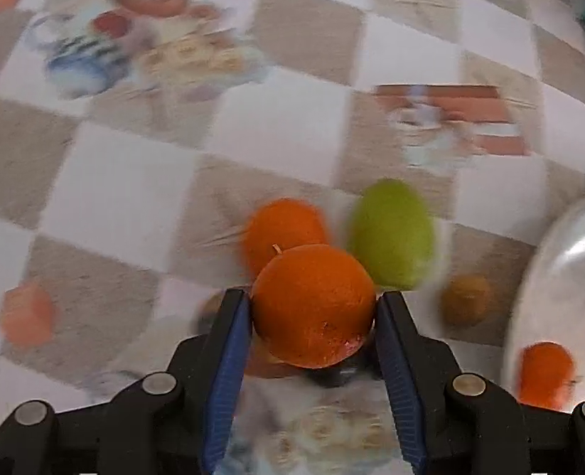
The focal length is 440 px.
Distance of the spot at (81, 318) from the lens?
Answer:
178 millimeters.
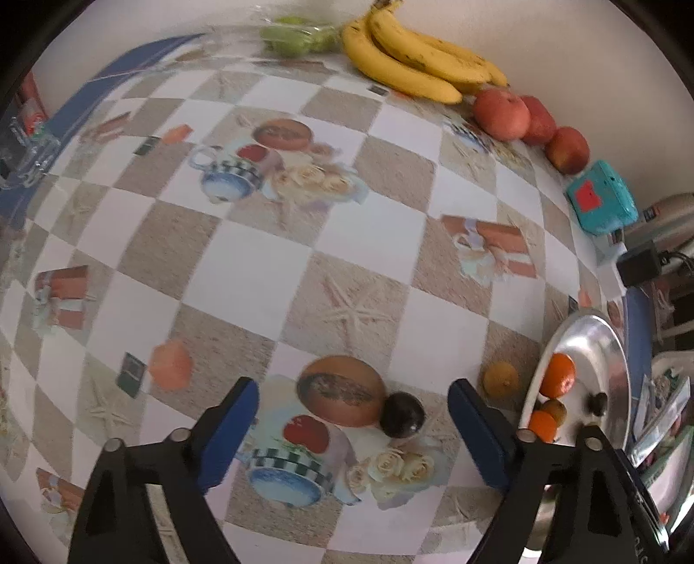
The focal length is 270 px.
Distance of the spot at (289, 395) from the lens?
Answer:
141 millimeters.
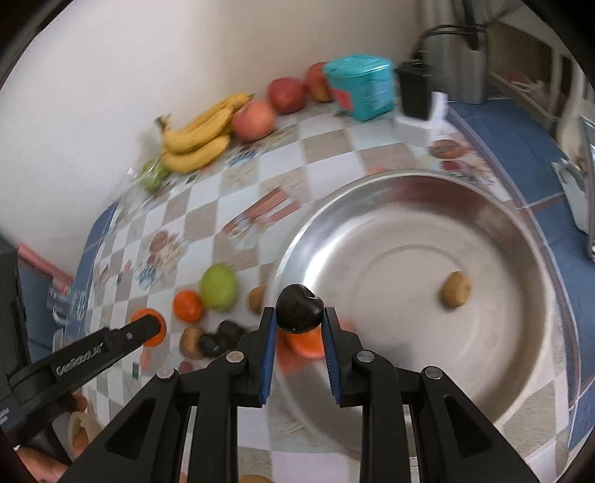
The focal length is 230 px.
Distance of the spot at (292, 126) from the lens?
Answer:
333 millimeters.
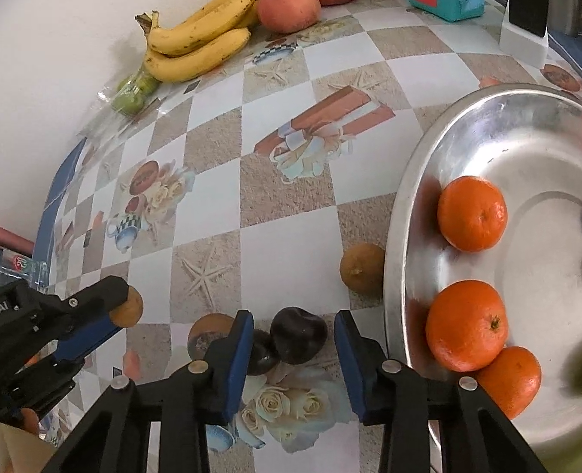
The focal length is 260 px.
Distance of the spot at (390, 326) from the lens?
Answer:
93 millimeters.
